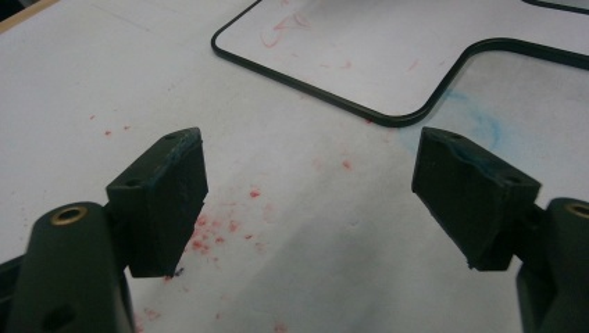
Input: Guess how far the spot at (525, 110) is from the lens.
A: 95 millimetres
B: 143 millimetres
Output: B
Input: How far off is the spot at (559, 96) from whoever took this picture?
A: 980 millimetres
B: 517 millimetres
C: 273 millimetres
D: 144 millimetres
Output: D
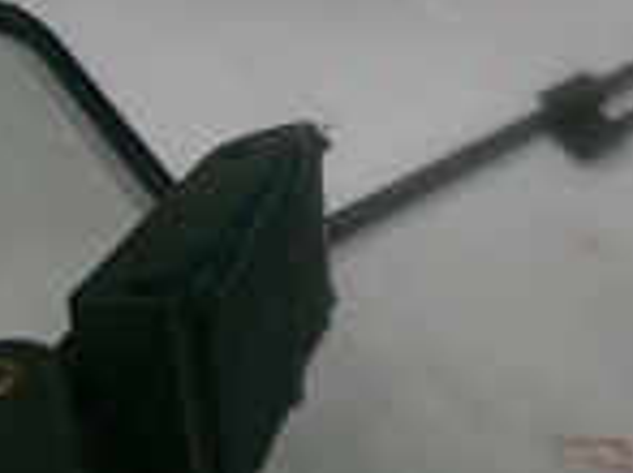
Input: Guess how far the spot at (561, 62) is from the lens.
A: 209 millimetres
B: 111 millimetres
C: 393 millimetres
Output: A
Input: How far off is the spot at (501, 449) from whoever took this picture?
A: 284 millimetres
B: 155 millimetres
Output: B
